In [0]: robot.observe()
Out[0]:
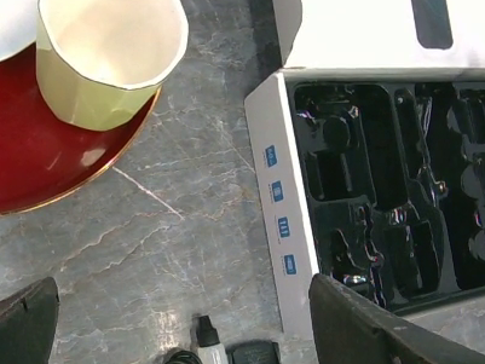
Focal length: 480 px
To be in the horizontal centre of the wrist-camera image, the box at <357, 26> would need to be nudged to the left.
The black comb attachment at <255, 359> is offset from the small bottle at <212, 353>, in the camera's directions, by 3.6 centimeters right, 1.0 centimeters down and 2.0 centimeters forward.
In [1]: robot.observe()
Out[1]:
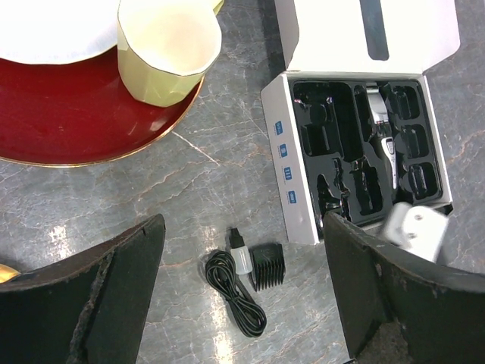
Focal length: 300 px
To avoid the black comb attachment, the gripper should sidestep left.
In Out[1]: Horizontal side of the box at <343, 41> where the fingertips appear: left
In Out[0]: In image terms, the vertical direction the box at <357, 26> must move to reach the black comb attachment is down.
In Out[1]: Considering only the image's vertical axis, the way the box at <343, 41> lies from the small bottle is up.
